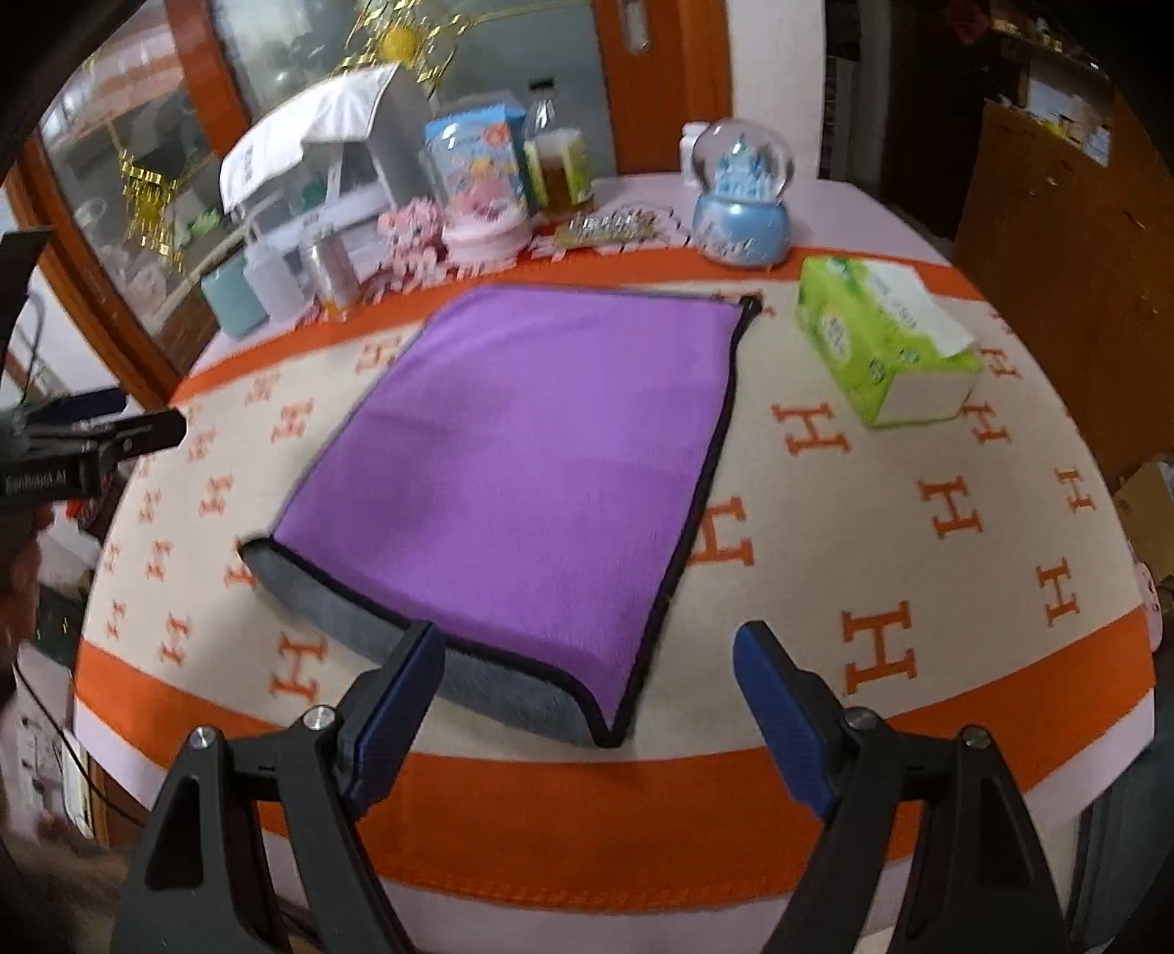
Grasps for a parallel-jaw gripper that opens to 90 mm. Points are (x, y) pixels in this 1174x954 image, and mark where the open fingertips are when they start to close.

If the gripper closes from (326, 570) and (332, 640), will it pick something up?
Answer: No

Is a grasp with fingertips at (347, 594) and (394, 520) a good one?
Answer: No

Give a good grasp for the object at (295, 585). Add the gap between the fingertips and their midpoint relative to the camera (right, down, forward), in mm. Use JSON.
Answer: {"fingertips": [[300, 633], [338, 561]], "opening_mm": 56, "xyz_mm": [-178, 61, 253]}

